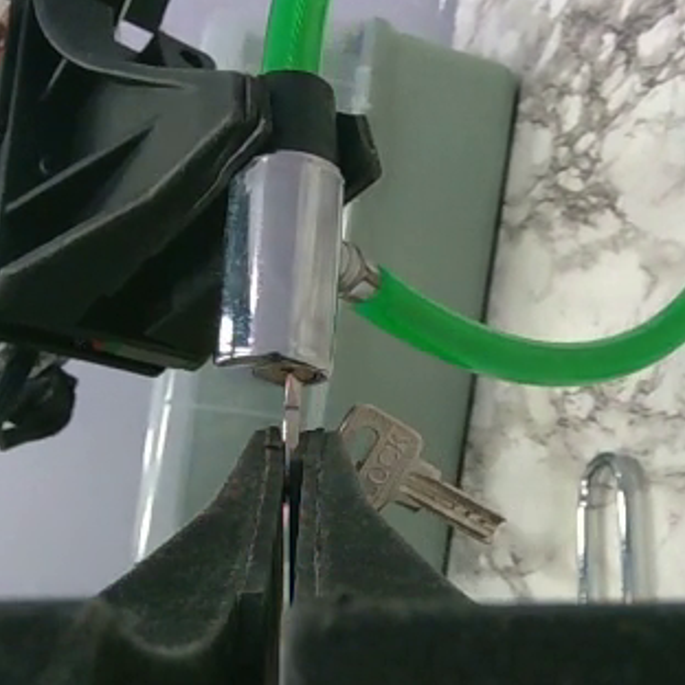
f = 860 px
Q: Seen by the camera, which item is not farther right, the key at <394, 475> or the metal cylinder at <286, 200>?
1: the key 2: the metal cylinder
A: 2
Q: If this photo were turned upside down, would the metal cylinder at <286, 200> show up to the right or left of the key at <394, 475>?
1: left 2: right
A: 2
